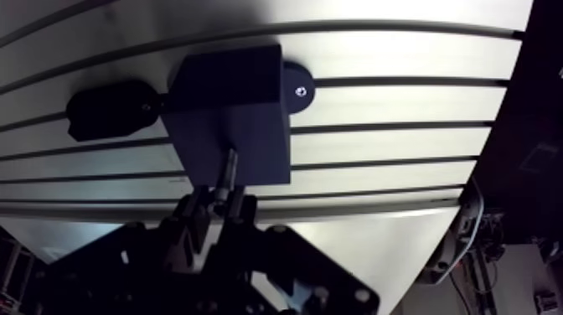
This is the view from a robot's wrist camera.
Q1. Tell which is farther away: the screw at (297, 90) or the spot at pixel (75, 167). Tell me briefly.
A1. I think the spot at pixel (75, 167).

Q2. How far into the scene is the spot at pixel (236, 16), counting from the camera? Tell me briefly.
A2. 206 millimeters.

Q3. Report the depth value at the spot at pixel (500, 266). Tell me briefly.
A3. Estimated at 2240 millimeters.

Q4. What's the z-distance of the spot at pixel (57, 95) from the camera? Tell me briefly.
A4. Around 255 millimeters.

